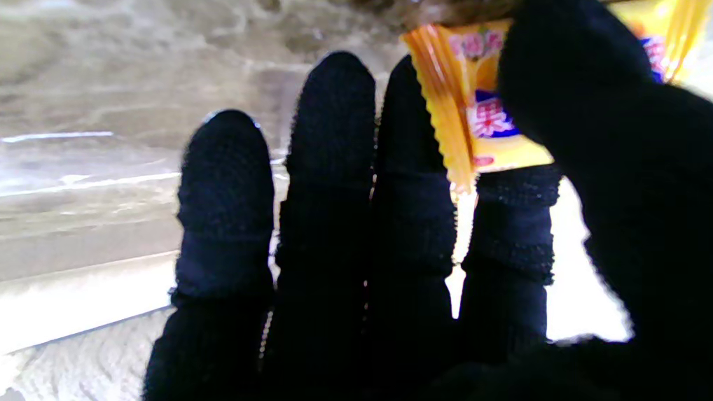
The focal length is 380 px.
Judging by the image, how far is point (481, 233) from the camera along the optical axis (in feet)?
0.357

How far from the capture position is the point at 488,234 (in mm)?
108

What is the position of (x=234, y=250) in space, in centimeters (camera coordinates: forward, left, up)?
(9.0, 2.8, -1.1)

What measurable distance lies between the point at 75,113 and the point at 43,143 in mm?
29

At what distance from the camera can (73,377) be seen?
0.947ft

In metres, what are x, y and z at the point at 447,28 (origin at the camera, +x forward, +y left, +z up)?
(0.081, -0.020, 0.037)

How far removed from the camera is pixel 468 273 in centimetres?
10.9

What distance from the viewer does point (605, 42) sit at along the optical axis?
0.065 metres

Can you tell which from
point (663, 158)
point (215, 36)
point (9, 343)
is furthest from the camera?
point (9, 343)

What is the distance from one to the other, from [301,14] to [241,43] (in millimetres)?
15

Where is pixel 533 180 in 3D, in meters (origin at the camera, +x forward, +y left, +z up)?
(0.098, -0.046, 0.005)

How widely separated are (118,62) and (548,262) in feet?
0.377

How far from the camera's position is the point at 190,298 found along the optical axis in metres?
0.092

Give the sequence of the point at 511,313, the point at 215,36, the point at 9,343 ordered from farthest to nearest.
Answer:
1. the point at 9,343
2. the point at 511,313
3. the point at 215,36

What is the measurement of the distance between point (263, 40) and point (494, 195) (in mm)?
70

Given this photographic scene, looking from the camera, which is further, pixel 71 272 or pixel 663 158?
pixel 71 272

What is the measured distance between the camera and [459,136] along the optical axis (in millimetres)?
89

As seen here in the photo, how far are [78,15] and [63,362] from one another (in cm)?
32.1

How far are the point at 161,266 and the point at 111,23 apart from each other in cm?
27.7

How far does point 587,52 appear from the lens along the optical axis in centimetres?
6.5

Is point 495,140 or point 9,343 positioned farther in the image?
point 9,343

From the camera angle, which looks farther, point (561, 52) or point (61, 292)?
point (61, 292)

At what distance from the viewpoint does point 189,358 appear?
0.086 meters
